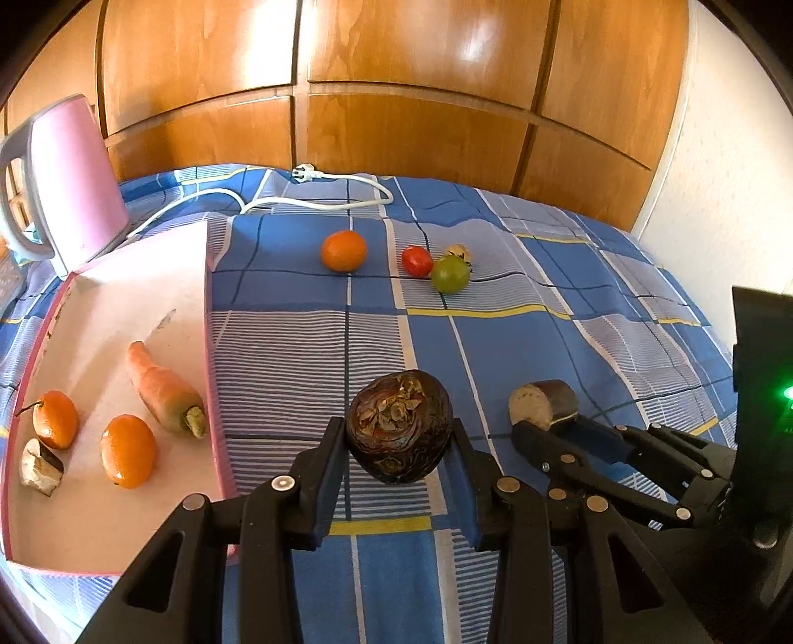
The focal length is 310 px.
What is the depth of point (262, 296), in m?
0.223
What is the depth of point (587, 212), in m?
0.511
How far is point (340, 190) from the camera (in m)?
0.362
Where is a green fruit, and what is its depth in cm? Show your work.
Position in the image: (450, 271)
Edges: (450, 254), (450, 294)
Apparent size = 294 − 254 = 40 px
True size ≈ 3.3 cm
Distance = focal length × true size ÷ apparent size = 310 × 3.3 ÷ 40 = 25.6 cm
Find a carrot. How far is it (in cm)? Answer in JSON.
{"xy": [172, 401], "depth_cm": 12.1}
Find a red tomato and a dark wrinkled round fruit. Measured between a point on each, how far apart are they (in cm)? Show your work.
Red tomato: pixel (417, 260), depth ≈ 25.5 cm
Dark wrinkled round fruit: pixel (400, 416), depth ≈ 10.1 cm
Gap across the image ≈ 9.8 cm
Depth gap = 25.5 − 10.1 = 15.4 cm
Straight-line distance = √(gap across the image² + depth gap²) = √(9.8² + 15.4²) = 18.3 cm
